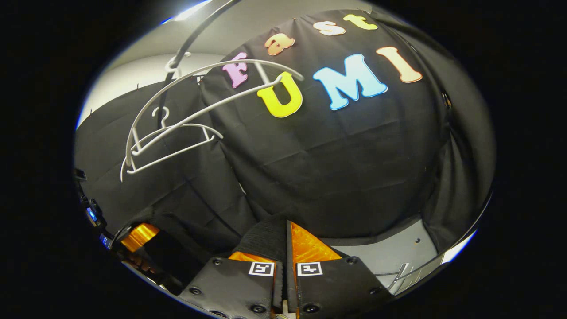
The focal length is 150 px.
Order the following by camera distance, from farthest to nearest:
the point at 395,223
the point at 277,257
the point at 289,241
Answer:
1. the point at 395,223
2. the point at 289,241
3. the point at 277,257

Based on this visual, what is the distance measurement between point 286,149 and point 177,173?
75.0 cm

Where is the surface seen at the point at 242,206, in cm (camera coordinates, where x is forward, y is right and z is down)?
(98.9, -32.1, 37.3)

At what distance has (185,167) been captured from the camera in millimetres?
795

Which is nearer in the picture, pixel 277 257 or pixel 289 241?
pixel 277 257

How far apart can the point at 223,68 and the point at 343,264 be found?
1.36 meters

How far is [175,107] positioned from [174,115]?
0.09m

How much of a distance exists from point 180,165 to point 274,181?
0.67m

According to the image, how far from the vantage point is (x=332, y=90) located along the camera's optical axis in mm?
618

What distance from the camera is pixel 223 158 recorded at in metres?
1.02

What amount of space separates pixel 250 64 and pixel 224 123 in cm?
55.6

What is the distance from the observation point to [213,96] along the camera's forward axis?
3.151 ft

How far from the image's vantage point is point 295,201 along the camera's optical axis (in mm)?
915

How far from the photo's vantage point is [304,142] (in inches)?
30.68

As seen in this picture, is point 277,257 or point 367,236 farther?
point 367,236

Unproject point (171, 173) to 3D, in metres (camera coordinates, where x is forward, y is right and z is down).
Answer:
(0.710, -0.743, 0.081)

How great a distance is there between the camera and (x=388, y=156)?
0.59m

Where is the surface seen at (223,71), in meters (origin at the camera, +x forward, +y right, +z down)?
(0.854, -0.512, -0.864)

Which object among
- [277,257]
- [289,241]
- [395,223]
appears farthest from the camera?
[395,223]

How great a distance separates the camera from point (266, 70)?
2.424ft

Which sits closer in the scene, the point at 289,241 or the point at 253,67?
the point at 289,241

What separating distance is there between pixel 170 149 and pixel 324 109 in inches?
40.08

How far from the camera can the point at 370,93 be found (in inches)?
20.75
